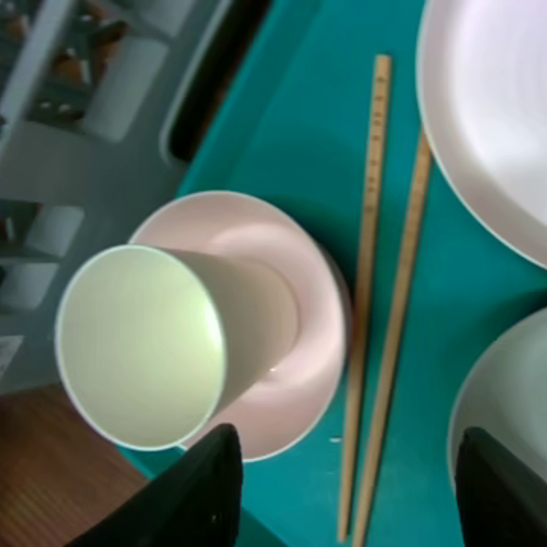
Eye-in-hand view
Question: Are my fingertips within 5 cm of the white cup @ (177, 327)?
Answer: No

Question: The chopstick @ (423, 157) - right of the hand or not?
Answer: Yes

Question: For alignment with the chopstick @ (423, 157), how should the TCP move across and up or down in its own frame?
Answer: Right by 3.4 cm, up by 2.5 cm

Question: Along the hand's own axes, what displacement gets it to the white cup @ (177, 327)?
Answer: Left by 6.5 cm, down by 2.6 cm, forward by 8.9 cm

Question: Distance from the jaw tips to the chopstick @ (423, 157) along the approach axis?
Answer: 15.5 cm

